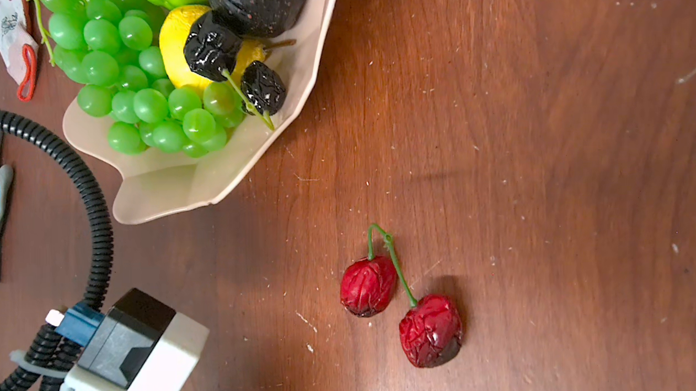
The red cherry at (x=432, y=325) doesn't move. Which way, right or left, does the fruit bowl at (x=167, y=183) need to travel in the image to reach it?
right

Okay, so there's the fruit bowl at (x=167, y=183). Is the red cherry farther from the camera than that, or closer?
closer

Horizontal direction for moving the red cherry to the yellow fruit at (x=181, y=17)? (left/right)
left

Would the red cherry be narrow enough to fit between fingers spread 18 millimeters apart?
no

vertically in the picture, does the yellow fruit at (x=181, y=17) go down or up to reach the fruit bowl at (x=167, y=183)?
down

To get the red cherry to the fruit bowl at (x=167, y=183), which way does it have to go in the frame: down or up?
up

